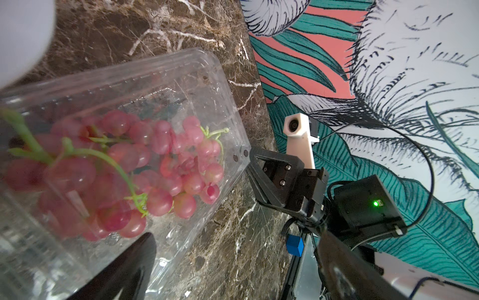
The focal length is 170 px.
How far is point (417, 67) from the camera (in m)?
0.298
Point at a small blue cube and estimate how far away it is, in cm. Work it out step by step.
Location: (295, 245)
Edge pixels: (286, 242), (303, 247)
Span in pixels = sqrt((303 - 286)^2 + (247 - 242)^2) = 18 px
Real span: about 4.4 cm
Depth = focal length * real span / span in pixels = 170 * 4.4 / 18 = 41.6 cm
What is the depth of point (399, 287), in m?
0.184
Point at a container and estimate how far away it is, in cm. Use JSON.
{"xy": [37, 264], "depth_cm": 11.4}
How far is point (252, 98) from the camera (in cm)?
34.8
